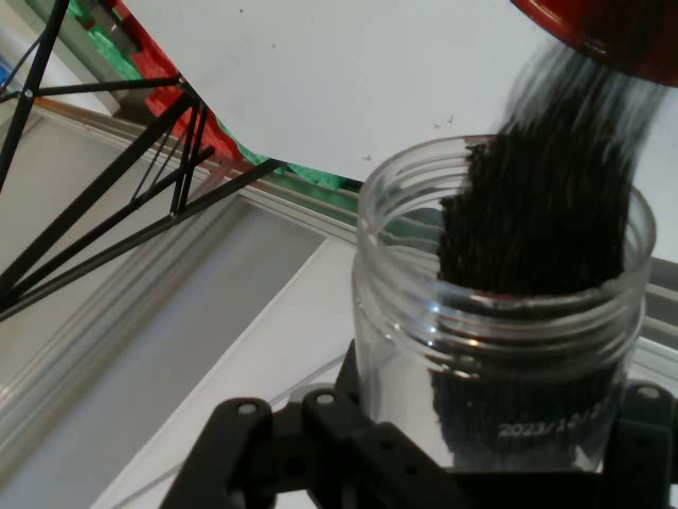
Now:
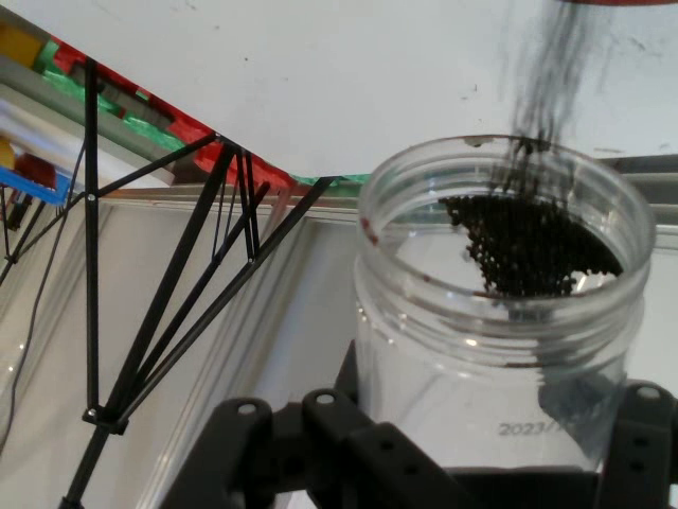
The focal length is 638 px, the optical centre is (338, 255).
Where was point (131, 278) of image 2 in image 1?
[37, 194]
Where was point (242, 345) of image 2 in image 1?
[131, 296]
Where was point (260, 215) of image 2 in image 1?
[194, 176]
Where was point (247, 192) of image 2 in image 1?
[191, 149]
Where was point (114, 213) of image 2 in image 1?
[42, 125]
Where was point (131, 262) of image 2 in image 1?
[43, 179]
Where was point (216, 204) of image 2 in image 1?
[152, 151]
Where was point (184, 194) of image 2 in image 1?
[122, 130]
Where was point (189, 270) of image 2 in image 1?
[100, 207]
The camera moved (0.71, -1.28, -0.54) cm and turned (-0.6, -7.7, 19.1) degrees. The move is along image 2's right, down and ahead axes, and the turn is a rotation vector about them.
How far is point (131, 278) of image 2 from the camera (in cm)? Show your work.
Match in image 1: (37, 194)
Lens distortion: small
Without the rotation = (37, 194) rotated by (0.6, 7.7, -19.1) degrees = (131, 274)
Parallax in y = 274 − 278 = -4 px, too small to triangulate
Estimated depth ≈ 201.1 cm
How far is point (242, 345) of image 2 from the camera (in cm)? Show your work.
Match in image 1: (131, 296)
Lens distortion: small
Without the rotation = (131, 296) rotated by (0.6, 7.7, -19.1) degrees = (244, 338)
Parallax in y = 338 − 345 = -7 px, too small to triangulate
Estimated depth ≈ 110.7 cm
